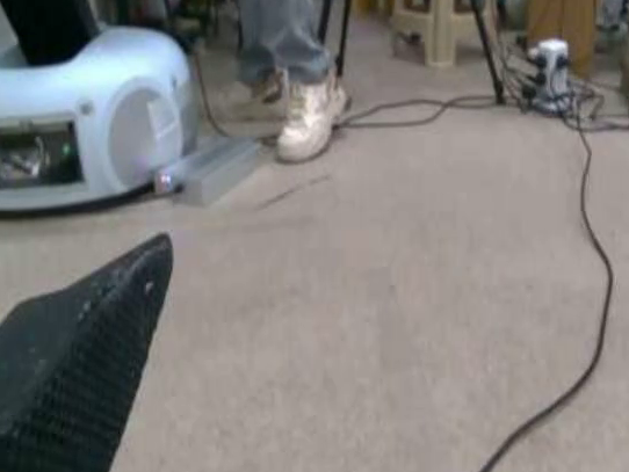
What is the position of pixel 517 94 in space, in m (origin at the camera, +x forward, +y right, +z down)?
(1.616, 0.596, -0.312)

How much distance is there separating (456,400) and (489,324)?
5.83 inches

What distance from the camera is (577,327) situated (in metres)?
0.77

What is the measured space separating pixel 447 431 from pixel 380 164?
683 mm

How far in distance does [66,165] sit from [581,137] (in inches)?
45.22

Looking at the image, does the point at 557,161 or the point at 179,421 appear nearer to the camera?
the point at 179,421

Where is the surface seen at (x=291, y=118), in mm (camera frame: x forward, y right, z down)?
(1263, -46, -193)

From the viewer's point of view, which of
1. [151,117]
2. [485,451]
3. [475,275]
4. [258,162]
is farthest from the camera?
[258,162]

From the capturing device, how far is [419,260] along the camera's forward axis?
929 mm

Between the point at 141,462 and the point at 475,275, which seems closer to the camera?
the point at 141,462

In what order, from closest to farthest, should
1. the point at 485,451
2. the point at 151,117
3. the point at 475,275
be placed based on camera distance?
the point at 485,451
the point at 475,275
the point at 151,117

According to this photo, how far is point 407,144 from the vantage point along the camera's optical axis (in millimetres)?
1348

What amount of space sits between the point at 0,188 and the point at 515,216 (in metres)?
0.90

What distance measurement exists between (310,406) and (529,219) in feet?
1.87

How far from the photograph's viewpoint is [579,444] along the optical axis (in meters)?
0.60

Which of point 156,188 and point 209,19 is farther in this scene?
point 209,19

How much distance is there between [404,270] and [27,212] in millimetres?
682

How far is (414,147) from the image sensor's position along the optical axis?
4.330ft

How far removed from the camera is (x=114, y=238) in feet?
3.32

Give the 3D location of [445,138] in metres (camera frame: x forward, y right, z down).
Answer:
(1.373, 0.323, -0.179)

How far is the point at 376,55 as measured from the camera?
6.746 ft

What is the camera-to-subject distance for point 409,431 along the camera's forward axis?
0.63 metres

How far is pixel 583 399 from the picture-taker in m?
0.65
